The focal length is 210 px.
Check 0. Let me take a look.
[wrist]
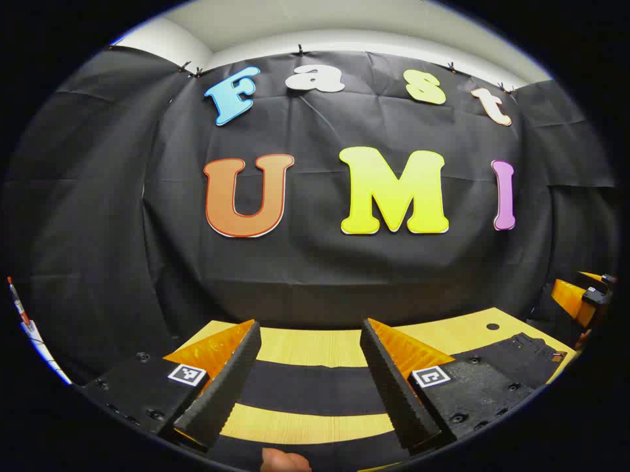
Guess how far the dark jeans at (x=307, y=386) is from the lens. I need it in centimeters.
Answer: 31.2 cm
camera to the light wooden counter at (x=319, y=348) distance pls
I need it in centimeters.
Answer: 47.2 cm
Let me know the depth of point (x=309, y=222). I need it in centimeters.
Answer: 59.7 cm
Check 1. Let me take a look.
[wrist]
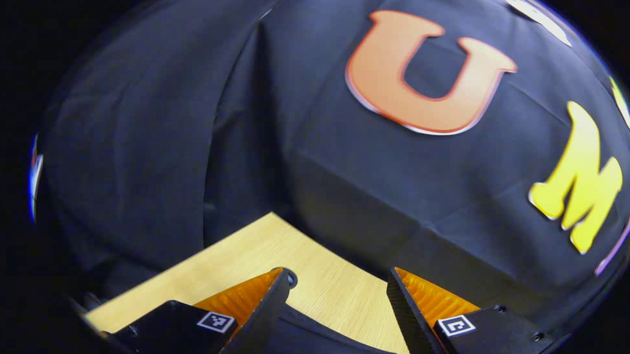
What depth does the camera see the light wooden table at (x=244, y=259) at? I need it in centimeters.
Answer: 36.1 cm
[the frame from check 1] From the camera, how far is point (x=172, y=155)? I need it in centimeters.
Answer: 49.6 cm
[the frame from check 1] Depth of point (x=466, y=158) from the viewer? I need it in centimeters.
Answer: 31.0 cm
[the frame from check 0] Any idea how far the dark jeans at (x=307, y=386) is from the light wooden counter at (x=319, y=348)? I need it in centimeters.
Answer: 16.2 cm
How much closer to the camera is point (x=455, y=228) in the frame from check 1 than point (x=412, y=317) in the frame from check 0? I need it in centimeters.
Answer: 23.2 cm
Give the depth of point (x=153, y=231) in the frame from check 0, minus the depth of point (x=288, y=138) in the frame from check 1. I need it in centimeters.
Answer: 15.0 cm
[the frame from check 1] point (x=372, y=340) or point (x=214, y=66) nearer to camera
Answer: point (x=372, y=340)
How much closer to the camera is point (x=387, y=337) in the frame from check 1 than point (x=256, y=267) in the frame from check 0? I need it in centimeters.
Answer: 34.0 cm
